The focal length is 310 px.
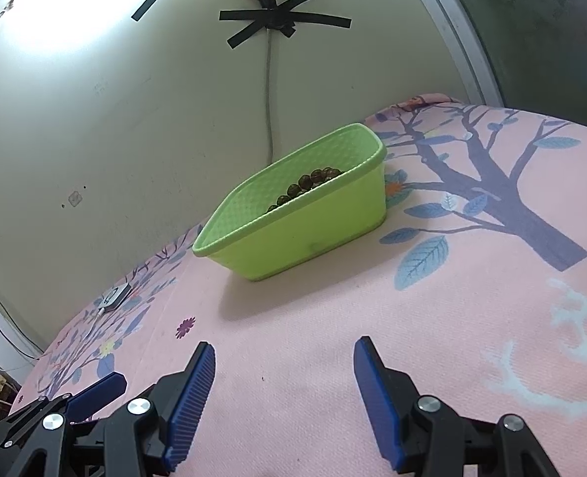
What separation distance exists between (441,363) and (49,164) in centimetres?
68.4

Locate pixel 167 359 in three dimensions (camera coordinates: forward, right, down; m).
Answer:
(0.230, -0.108, 0.102)

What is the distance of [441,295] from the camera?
5.55 inches

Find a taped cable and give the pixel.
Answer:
(268, 82)

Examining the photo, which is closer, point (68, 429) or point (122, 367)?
point (68, 429)

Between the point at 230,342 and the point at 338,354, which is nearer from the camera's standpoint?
the point at 338,354

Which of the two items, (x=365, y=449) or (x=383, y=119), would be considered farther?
(x=383, y=119)

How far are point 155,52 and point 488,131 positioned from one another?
49.0 cm

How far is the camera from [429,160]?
0.878ft

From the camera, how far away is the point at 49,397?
31.8 centimetres

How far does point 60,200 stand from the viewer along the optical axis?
0.490 m

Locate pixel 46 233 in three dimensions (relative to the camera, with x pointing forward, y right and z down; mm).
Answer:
(517, -550, -28)

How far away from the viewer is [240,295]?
0.253 meters

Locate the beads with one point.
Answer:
[305, 183]

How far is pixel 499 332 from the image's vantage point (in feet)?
0.348

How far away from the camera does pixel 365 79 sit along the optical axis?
0.448m

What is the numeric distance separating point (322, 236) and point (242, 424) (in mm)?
138

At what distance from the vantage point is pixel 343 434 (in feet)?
0.358

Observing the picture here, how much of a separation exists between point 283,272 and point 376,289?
9.3 centimetres
